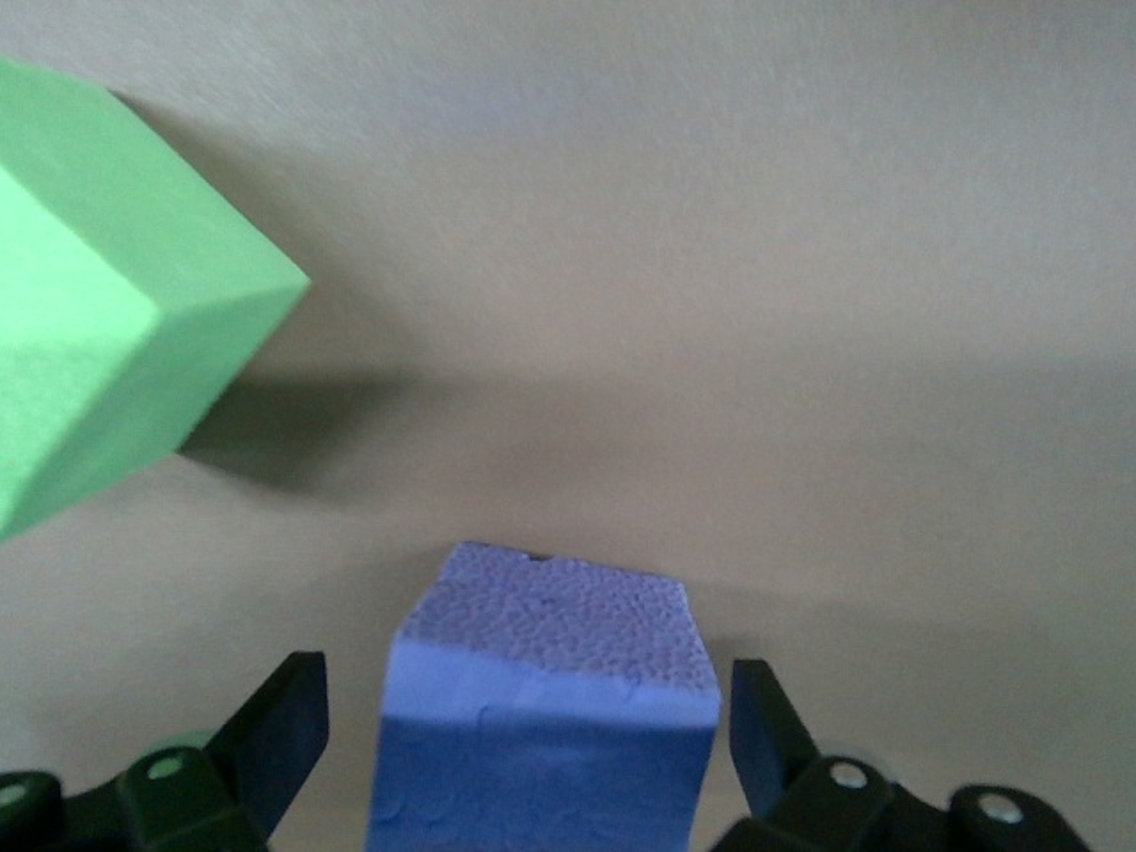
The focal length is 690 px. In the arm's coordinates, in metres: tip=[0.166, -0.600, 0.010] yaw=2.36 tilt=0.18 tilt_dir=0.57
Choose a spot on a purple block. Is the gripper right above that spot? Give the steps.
Purple block: pixel (554, 702)
Where the gripper would land: (530, 693)
Error right in the picture ≈ 0.009 m
Error up in the picture ≈ 0.026 m
Picture right, in the arm's axes = (cos(yaw), sin(yaw)) = (cos(2.36), sin(2.36)) = (-0.710, 0.704)
Picture up, in the arm's axes = (-sin(yaw), cos(yaw)) = (-0.704, -0.710)
Move = error right × picture right + error up × picture up = 0.009 × (-0.710, 0.704) + 0.026 × (-0.704, -0.710) = (-0.025, -0.012) m
Target = tip + move = (0.166, -0.600) + (-0.025, -0.012) = (0.141, -0.612) m
Length of the move = √((-0.025)² + (-0.012)²) = 0.028 m
Lined up (within 0.02 m)? 0.028 ≥ 0.02, so no
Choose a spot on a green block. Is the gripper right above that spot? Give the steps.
Green block: pixel (144, 291)
Where the gripper would land: (530, 693)
Error right in the picture ≈ -0.051 m
Error up in the picture ≈ 0.098 m
Picture right, in the arm's axes = (cos(yaw), sin(yaw)) = (cos(2.36), sin(2.36)) = (-0.710, 0.704)
Picture up, in the arm's axes = (-sin(yaw), cos(yaw)) = (-0.704, -0.710)
Move = error right × picture right + error up × picture up = -0.051 × (-0.710, 0.704) + 0.098 × (-0.704, -0.710) = (-0.033, -0.105) m
Target = tip + move = (0.166, -0.600) + (-0.033, -0.105) = (0.133, -0.705) m
Length of the move = √((-0.033)² + (-0.105)²) = 0.110 m
Lined up (within 0.02 m)? 0.110 ≥ 0.02, so no
